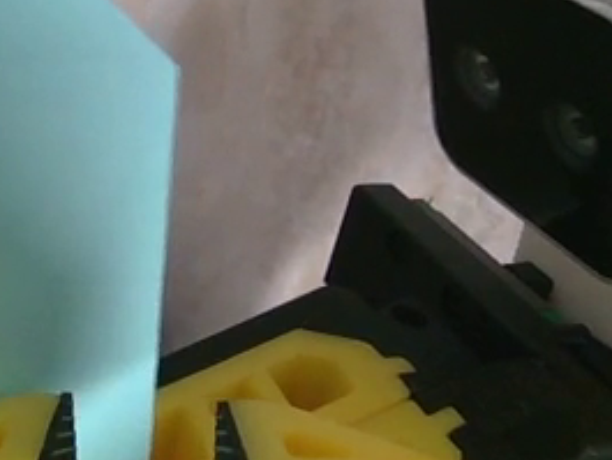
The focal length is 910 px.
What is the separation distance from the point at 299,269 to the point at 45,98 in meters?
0.167

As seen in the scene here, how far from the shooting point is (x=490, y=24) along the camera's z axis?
12.1 centimetres

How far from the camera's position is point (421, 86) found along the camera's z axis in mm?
317

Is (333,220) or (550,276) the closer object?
(550,276)

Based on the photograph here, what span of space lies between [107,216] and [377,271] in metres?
0.093

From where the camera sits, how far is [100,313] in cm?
9.5

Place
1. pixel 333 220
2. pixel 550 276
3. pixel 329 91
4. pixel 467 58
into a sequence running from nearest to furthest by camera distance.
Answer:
pixel 467 58, pixel 550 276, pixel 329 91, pixel 333 220

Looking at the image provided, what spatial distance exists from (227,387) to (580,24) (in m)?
0.072

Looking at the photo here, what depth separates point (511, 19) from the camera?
0.385ft

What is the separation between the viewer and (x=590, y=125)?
11.7cm

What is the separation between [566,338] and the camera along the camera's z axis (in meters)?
0.155

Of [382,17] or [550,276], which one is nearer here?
[550,276]

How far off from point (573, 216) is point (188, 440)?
0.062 m

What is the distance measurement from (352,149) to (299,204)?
0.038 metres

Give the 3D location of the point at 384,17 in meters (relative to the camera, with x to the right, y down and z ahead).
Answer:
(0.022, -0.062, 0.266)

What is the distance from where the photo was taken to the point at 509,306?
158 millimetres

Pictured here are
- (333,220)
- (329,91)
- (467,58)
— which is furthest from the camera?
(333,220)

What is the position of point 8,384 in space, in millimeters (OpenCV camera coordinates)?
(-31, 16, 93)

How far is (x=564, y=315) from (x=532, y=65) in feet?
0.188

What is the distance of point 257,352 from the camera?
0.480 feet

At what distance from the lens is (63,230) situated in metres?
0.086

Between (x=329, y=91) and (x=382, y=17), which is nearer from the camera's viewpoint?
(x=329, y=91)

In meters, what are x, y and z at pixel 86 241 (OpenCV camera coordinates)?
(-0.022, 0.001, 0.089)
